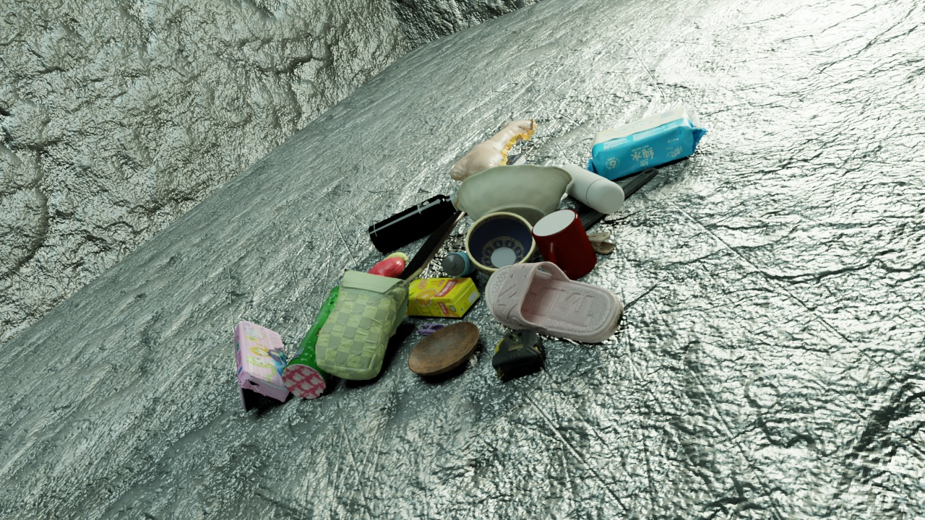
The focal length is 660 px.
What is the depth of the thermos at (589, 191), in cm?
111.8
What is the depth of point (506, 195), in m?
1.107
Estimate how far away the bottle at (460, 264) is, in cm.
109.0
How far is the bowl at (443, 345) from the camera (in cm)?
95.0
